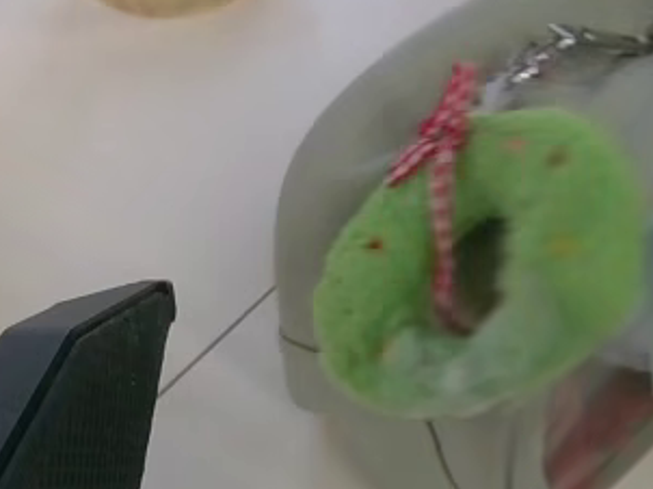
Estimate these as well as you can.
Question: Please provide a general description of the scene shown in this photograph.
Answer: A green, ring-shaped plush item decorated with small coloured spots and a checked ribbon appears close to the camera, with a metal chain near its top. Behind it are a greyish-green object and a pale surface. A dark, ridged gripper finger is visible at the lower left.

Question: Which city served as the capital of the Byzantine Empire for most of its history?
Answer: Constantinople

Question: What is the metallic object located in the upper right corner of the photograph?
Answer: A silver-coloured chain

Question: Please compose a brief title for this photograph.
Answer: Plush Ring Near a Robotic Gripper

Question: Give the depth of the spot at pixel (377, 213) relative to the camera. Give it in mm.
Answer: 166

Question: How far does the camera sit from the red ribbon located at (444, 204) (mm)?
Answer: 161

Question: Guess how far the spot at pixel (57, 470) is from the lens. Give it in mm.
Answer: 72

